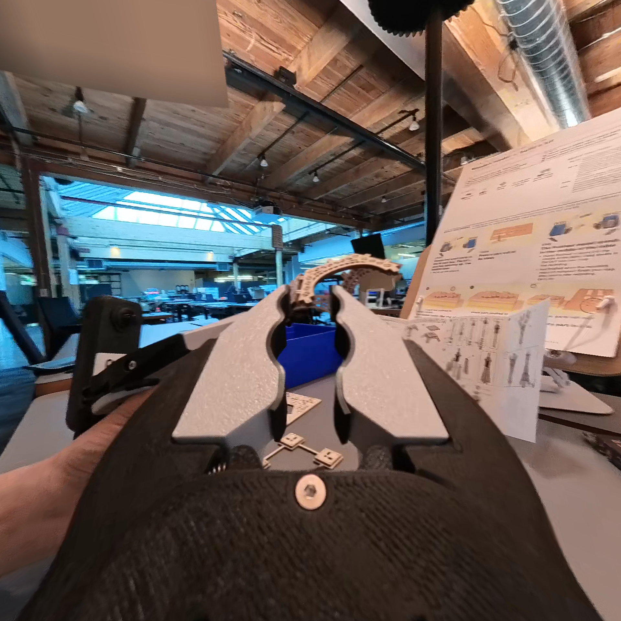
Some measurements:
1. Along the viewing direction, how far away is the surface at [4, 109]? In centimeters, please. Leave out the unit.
295.9
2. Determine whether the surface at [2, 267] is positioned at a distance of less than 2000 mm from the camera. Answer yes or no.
no
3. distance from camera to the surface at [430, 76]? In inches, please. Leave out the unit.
32.3
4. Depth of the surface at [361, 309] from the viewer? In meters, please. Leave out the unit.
0.111
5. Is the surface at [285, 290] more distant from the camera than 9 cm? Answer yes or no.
yes
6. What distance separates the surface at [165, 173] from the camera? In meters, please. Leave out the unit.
4.788
